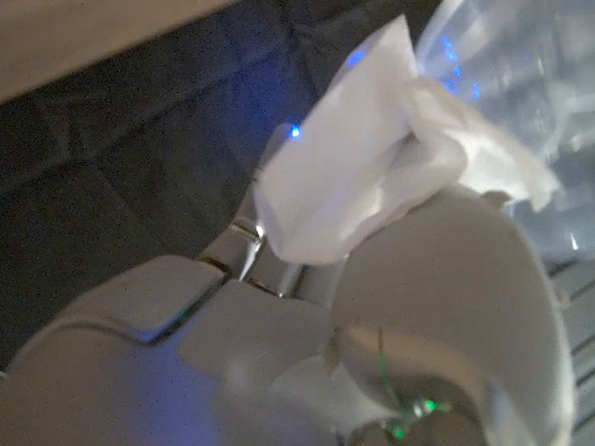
Q: What's the distance to pixel x=218, y=203 from the camera position?
A: That's 52.9 cm.
Q: Pixel x=153, y=130 — depth?
A: Roughly 48.4 cm.
Q: the depth at pixel x=236, y=200?
A: Depth: 53.3 cm.
Q: For this image, determine the depth of pixel x=177, y=157.
A: Depth: 50.0 cm.
Q: How far off is pixel x=51, y=94 from whoever took this picture?
A: Roughly 45.0 cm.
Q: Pixel x=149, y=60 is how far from pixel x=218, y=203?
A: Roughly 22.3 cm in a straight line.
Q: how far away is pixel x=36, y=208 from the camera in this shot
A: I'd estimate 48.4 cm.
